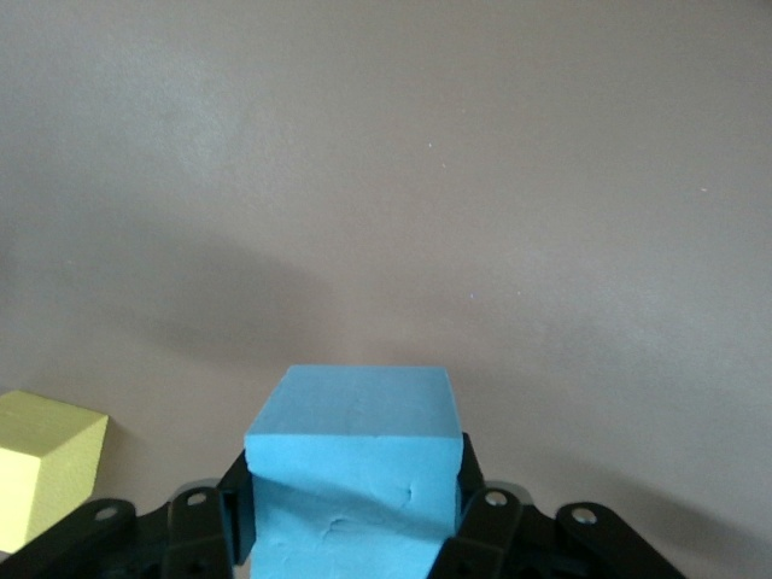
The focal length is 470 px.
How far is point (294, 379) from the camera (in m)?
0.165
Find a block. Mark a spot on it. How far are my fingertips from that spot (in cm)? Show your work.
Where the fingertips would meet: pixel (360, 471), depth ≈ 16.4 cm
Block: pixel (355, 446), depth ≈ 12.7 cm
Forward = object depth − fingertip depth = 12.7 − 16.4 = -3.7 cm
Right of the fingertips ≈ 0.1 cm
Down from the fingertips ≈ -2.1 cm
Straight-line distance = √(forward² + right² + down²) = √((-3.7)² + 0.1² + (-2.1)²) = 4.3 cm
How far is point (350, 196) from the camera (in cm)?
28.8
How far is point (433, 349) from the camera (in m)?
0.304
